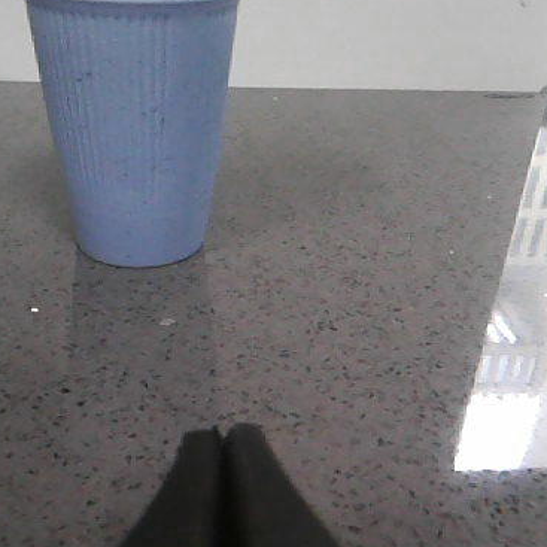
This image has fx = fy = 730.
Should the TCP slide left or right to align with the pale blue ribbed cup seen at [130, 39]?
left

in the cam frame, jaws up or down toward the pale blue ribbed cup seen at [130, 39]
up

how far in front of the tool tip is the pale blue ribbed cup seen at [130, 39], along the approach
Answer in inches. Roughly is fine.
6 inches

